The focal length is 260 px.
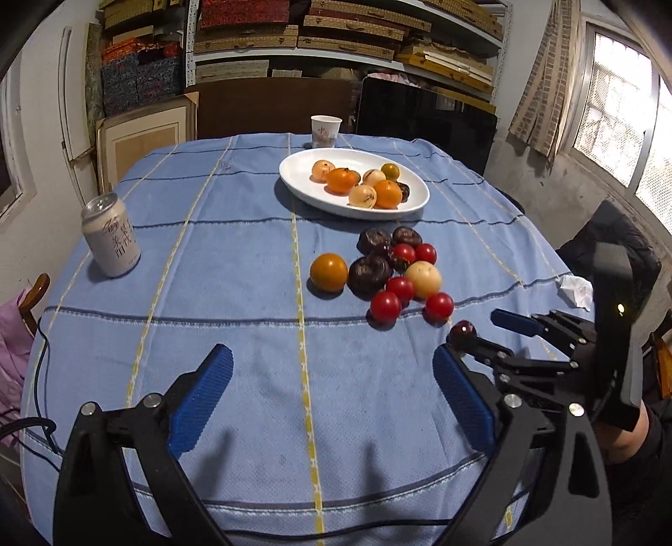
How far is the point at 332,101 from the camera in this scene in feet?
3.777

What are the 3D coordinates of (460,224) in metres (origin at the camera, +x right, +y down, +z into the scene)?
(0.223, -0.090, 0.404)

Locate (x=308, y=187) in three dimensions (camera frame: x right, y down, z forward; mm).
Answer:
(-39, -145, 403)

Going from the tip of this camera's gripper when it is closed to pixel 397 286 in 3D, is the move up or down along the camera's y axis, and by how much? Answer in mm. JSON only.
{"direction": "up", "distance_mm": 25}

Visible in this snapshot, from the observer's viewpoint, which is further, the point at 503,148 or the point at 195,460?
the point at 503,148

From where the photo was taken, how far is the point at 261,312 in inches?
9.35

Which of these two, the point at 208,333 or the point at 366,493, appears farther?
the point at 208,333

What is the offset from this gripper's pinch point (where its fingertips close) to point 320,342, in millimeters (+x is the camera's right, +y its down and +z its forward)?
(-10, 24, 93)

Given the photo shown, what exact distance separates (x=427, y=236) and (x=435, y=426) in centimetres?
26.8

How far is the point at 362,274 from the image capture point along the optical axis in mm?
261

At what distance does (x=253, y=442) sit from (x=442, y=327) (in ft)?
0.681

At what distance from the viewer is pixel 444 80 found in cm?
112.8

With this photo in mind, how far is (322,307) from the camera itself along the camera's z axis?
0.825 feet

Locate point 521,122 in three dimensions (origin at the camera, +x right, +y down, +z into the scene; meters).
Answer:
(1.186, -0.970, 1.070)

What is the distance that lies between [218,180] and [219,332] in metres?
0.319

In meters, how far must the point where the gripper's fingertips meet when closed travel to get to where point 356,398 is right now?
0.087

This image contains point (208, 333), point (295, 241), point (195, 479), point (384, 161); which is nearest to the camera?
point (195, 479)

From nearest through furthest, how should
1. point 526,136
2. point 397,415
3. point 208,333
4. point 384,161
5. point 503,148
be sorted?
point 397,415 → point 208,333 → point 384,161 → point 526,136 → point 503,148

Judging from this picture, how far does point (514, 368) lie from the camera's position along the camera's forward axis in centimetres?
14.1

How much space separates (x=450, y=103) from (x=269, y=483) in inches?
67.56

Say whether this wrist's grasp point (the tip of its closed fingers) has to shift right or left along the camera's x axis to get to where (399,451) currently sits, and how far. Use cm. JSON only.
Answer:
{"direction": "right", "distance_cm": 5.1}

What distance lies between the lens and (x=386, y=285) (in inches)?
10.16

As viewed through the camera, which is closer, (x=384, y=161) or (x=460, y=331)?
(x=460, y=331)

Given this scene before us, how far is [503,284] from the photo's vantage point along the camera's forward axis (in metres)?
0.308

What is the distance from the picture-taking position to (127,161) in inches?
37.74

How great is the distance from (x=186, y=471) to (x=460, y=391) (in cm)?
18.7

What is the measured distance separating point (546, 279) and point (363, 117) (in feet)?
4.017
